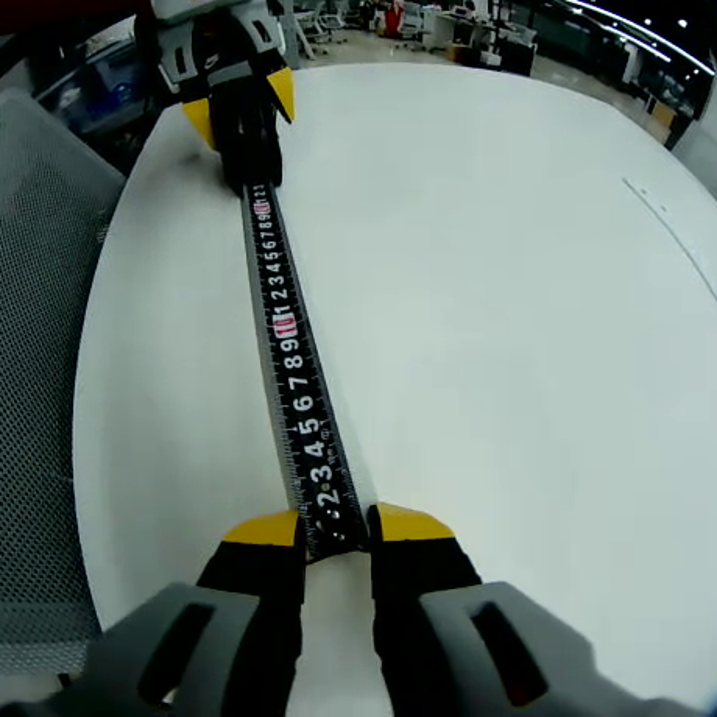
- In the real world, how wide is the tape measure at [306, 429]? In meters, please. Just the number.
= 0.027
